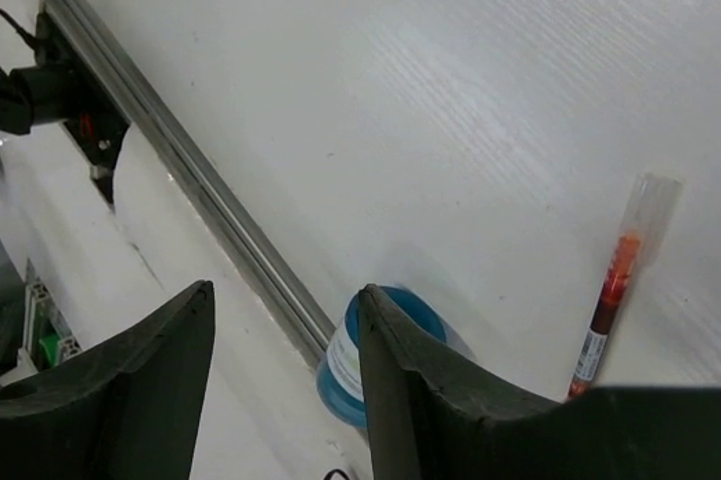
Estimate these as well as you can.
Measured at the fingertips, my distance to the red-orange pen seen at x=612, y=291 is 189 mm.
